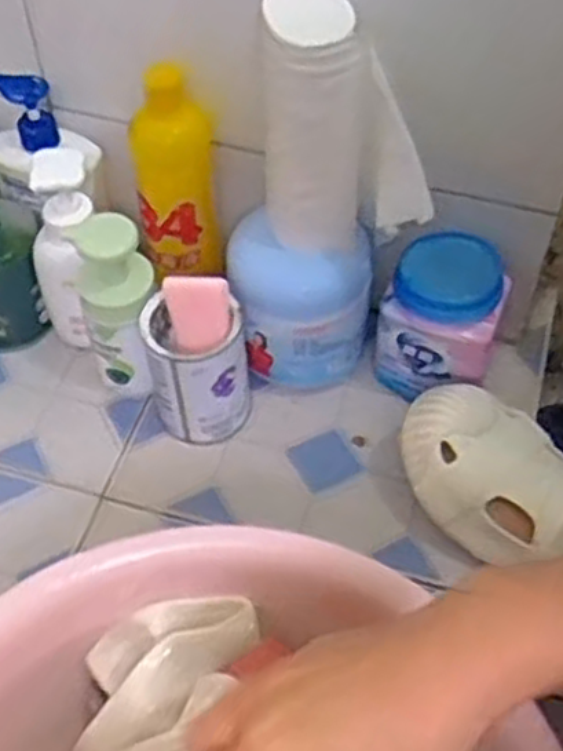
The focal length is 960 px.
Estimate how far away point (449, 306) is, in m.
0.672
